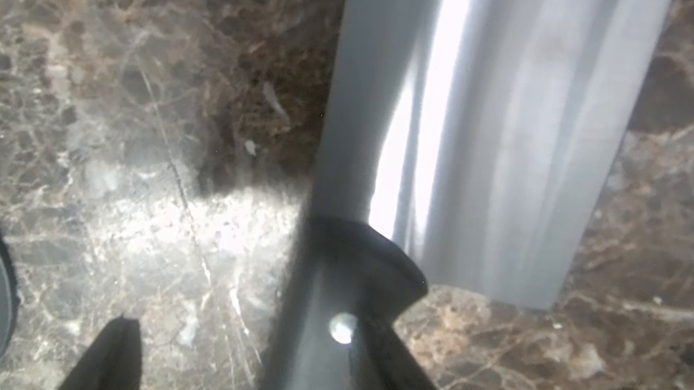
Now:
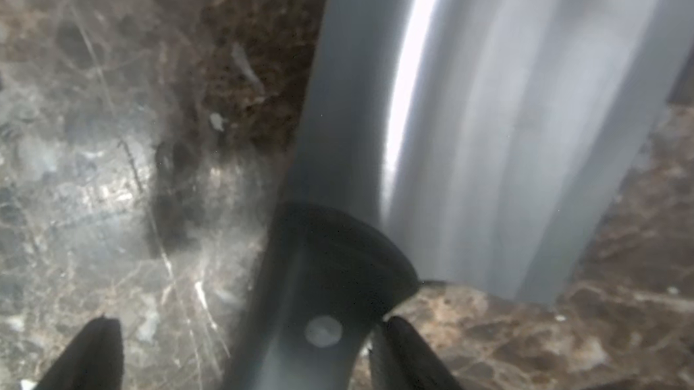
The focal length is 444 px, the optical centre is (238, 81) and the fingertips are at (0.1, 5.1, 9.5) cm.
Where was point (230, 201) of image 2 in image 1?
[261, 216]
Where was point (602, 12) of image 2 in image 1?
[560, 50]
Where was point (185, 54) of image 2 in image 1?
[225, 91]
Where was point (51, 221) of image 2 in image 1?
[108, 234]
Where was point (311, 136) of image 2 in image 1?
[328, 158]
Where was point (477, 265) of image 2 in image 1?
[478, 272]
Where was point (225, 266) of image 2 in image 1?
[256, 275]
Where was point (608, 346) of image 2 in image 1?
[604, 354]
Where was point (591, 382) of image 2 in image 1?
out of view
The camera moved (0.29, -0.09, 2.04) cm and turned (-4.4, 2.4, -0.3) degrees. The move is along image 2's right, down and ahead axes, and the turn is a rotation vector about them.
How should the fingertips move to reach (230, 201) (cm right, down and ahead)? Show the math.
In image 1: (261, 216)
Lens distortion: small
With the camera's turn undone = (261, 216) rotated by (4.4, -2.4, 0.3) degrees = (241, 179)
Disparity in y = 179 - 201 = -22 px
Pixels from centre = 179 - 81 = 98 px
Depth = (focal length * move down - pixels from centre * move ahead) / disparity = (444 * (-0.09) - 98 * 2.04) / (-22) = (-39.96 - 199.92) / (-22) = -239.88 / (-22) = 10.9 cm
Right of the camera = (x - centre x) * depth / focal length = (230 - 238) * 10.9 / 444 = -0.2 cm
Down from the camera = (y - centre y) * depth / focal length = (201 - 81) * 10.9 / 444 = 2.9 cm
From the fingertips = (right, down, depth) - fingertips = (-0.2, 2.9, 10.9) - (0.1, 5.1, 9.5) = (-0.3, -2.2, 1.4) cm
Between the fingers? no
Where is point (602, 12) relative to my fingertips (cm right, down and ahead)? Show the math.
In image 1: (560, 50)
Lens distortion: small
With the camera's turn undone = (560, 50) rotated by (4.4, -2.4, 0.3) degrees = (535, 18)
Disparity in x = 535 - 602 = -67 px
Pixels from centre = 535 - 238 = 297 px
Depth = (focal length * move right - pixels from centre * move ahead) / disparity = (444 * 0.29 - 297 * 2.04) / (-67) = (128.76 - 605.88) / (-67) = -477.12 / (-67) = 7.1 cm
Right of the camera = (x - centre x) * depth / focal length = (602 - 238) * 7.1 / 444 = 5.8 cm
Down from the camera = (y - centre y) * depth / focal length = (12 - 81) * 7.1 / 444 = -1.1 cm
From the fingertips = (right, down, depth) - fingertips = (5.8, -1.1, 7.1) - (0.1, 5.1, 9.5) = (5.7, -6.2, -2.4) cm
Between the fingers? no
